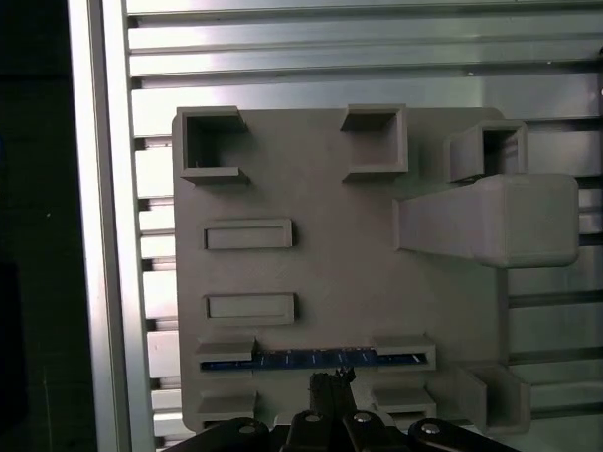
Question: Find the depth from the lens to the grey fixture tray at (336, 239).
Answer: 25.5 centimeters

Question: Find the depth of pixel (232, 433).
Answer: 10.3 centimeters

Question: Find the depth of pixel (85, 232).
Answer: 25.7 centimeters

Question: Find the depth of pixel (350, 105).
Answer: 21.6 centimeters

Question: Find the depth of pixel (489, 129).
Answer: 22.1 centimeters

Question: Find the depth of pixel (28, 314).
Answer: 104.9 centimeters

